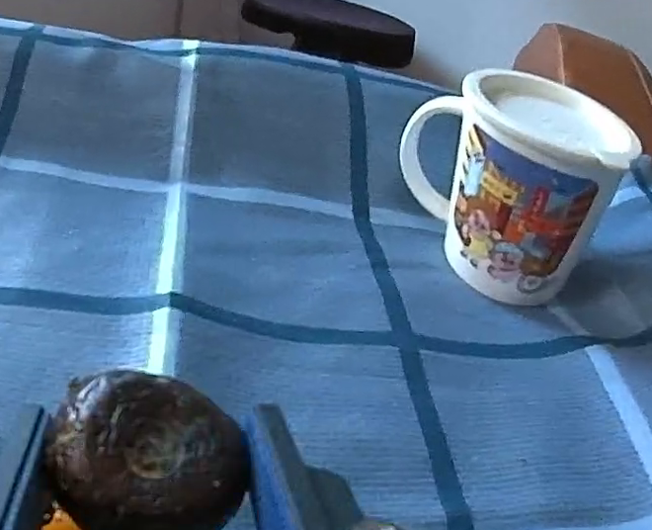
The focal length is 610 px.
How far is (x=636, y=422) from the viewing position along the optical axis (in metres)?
0.242

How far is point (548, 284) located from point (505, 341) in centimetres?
4.7

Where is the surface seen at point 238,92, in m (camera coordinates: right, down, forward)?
(-0.049, -0.102, 0.346)

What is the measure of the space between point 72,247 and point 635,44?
7.761 feet

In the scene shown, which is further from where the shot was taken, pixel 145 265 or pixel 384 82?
pixel 384 82

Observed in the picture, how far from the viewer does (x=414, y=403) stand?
230 mm

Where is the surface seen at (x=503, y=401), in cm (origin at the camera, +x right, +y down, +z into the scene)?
(7.7, 5.6, 24.5)

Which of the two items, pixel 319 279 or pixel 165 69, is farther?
pixel 165 69

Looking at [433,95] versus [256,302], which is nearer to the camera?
[256,302]

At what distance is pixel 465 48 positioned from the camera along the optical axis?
7.481 feet

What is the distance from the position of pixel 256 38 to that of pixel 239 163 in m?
2.165

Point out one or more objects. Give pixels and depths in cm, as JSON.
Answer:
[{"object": "dark shrivelled fruit", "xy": [148, 462], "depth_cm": 9.8}]

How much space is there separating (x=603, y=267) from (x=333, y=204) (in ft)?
0.542

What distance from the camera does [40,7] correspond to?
5.115 ft

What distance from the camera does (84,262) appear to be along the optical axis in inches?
9.53

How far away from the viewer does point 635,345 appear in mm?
282

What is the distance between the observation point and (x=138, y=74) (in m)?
0.335

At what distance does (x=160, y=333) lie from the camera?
21.3 centimetres
